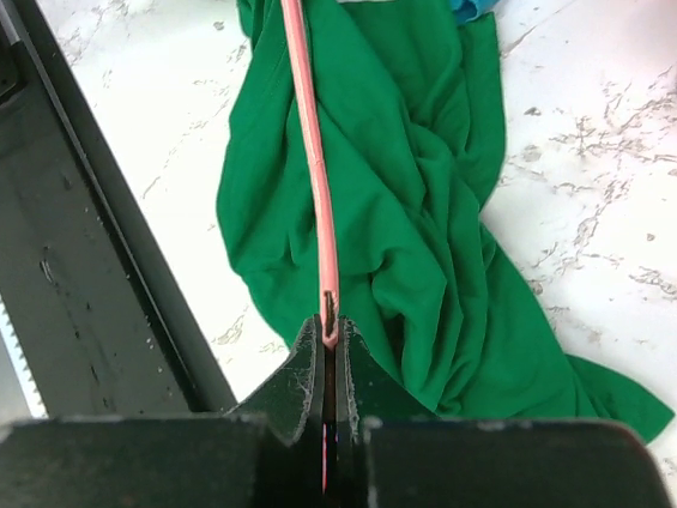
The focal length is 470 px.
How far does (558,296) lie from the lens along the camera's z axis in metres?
0.317

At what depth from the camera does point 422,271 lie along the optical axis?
0.272 m

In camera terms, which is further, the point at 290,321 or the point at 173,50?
the point at 173,50

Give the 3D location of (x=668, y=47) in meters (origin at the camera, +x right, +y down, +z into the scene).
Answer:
(0.233, -0.146, 0.331)

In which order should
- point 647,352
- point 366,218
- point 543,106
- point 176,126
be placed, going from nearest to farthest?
point 366,218 → point 647,352 → point 543,106 → point 176,126

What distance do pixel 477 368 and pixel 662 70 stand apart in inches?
9.75

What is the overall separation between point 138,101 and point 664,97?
1.366 feet

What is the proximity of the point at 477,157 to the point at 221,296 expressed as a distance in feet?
0.719

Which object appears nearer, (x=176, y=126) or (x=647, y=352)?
(x=647, y=352)

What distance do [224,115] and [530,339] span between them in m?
0.294

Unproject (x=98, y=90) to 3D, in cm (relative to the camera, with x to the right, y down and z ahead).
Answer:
(-21.9, -15.0, 43.0)

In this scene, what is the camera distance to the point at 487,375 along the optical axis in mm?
295

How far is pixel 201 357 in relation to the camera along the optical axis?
14.42 inches

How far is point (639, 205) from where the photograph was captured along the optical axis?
0.317m

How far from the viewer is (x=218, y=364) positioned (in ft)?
1.187

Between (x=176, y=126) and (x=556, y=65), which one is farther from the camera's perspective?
(x=176, y=126)

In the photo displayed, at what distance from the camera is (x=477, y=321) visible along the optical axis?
29.1 cm

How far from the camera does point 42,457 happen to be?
0.032 metres

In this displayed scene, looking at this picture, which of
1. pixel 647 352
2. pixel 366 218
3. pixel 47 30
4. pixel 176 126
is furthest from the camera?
pixel 47 30

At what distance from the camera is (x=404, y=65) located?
1.195 feet

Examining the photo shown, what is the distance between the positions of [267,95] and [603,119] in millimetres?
240

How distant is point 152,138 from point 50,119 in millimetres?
111

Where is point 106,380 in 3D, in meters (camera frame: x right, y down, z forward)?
(-0.187, 0.102, 0.373)
